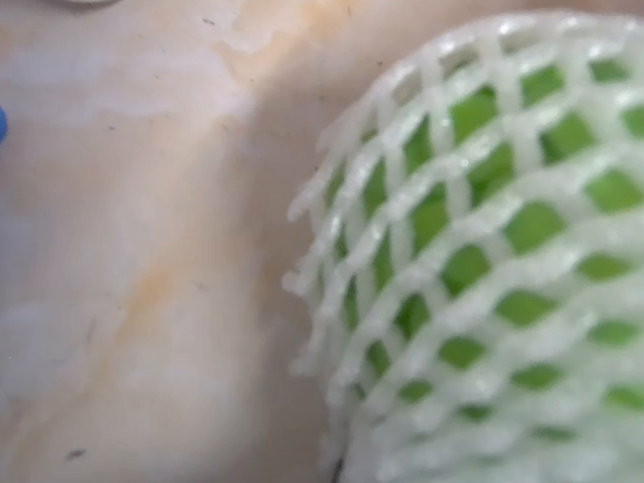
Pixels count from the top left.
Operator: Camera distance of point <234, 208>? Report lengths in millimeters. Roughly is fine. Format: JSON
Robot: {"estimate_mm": 116}
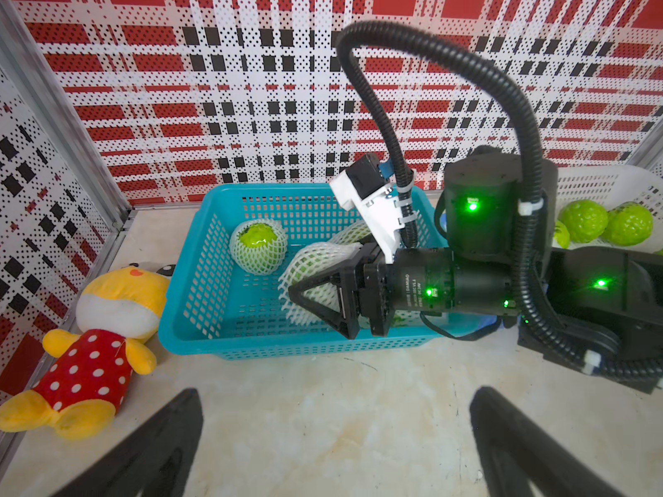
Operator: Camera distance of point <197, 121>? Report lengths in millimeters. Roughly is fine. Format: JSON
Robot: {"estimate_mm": 499}
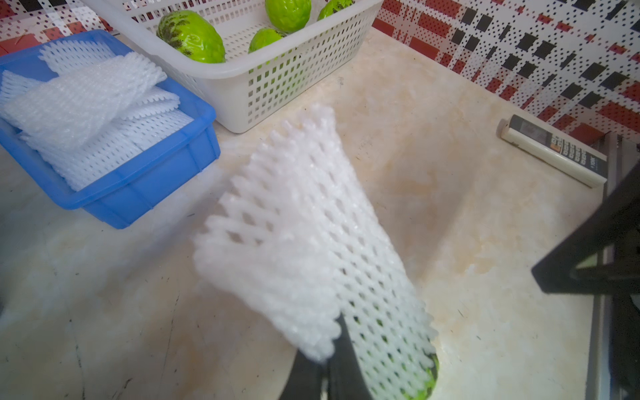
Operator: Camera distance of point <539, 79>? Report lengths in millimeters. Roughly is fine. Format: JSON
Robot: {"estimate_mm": 411}
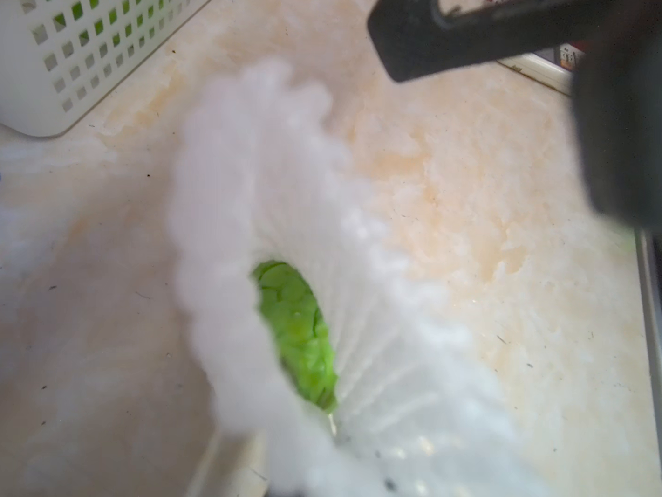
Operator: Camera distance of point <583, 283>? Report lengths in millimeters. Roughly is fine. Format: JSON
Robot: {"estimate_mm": 231}
